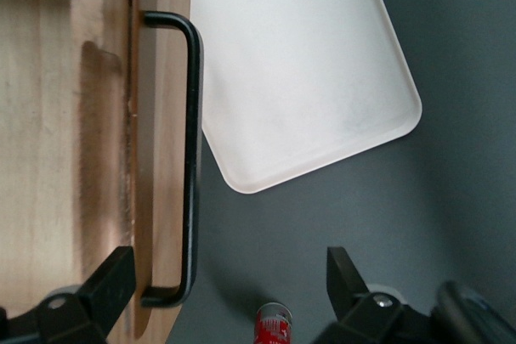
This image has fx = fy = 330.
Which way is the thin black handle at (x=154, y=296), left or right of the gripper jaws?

left

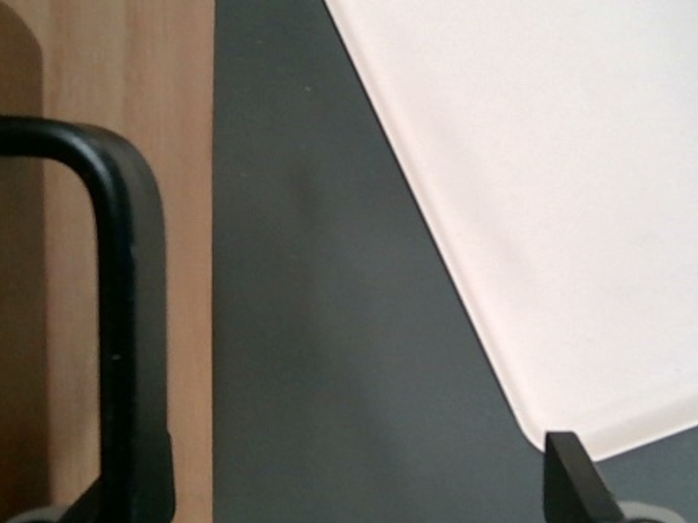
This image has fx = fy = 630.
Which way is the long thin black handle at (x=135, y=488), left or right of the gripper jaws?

left

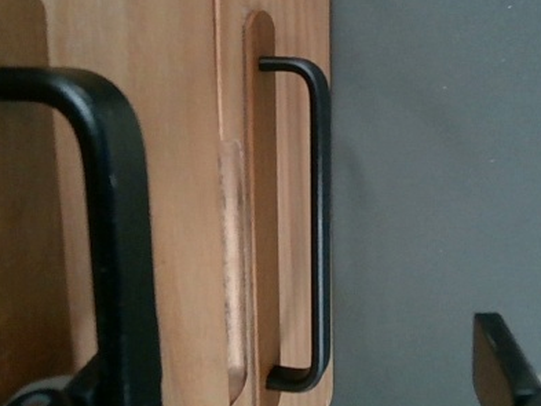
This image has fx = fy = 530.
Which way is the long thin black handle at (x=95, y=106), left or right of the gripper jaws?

left

